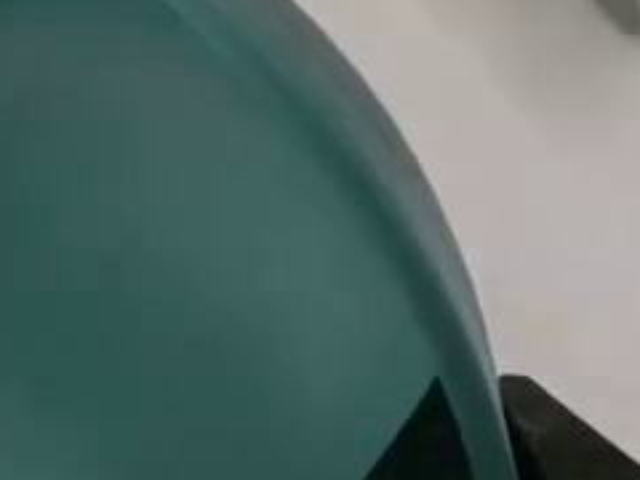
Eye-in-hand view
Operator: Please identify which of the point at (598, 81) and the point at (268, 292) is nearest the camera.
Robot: the point at (268, 292)
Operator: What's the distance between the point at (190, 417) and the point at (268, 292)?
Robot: 2.5 cm
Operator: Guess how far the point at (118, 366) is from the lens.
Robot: 12.9 cm
